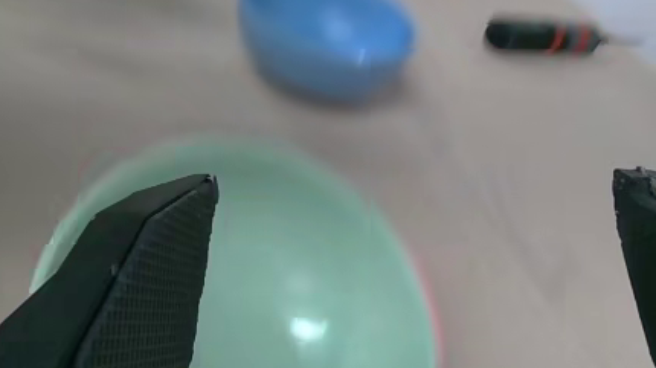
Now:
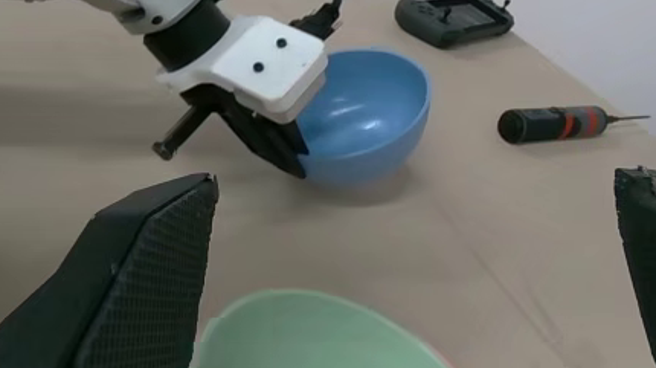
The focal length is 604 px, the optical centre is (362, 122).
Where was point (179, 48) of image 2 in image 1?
moved
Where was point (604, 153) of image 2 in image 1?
[595, 70]
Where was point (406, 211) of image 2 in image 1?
[381, 110]
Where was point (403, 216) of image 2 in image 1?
[378, 114]
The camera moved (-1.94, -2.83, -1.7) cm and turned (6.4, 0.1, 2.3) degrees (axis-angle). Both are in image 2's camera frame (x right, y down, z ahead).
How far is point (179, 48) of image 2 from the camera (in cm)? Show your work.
In image 1: it moved, so can't triangulate
Depth by eye ≈ 35.1 cm
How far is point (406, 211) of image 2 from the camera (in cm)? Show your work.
In image 1: (381, 110)
Lens distortion: small
Without the rotation = (381, 110) rotated by (-6.4, -0.1, -2.3) degrees = (381, 177)
Disparity in y = 177 - 211 = -34 px
Pixels from centre = 177 - 122 = 55 px
Depth = (focal length · move down - pixels from centre · move ahead) / disparity = (604 · (-2.83) - 55 · (-1.7)) / (-34) = (-1709.32 - (-93.5)) / (-34) = -1615.82 / (-34) = 47.5 cm
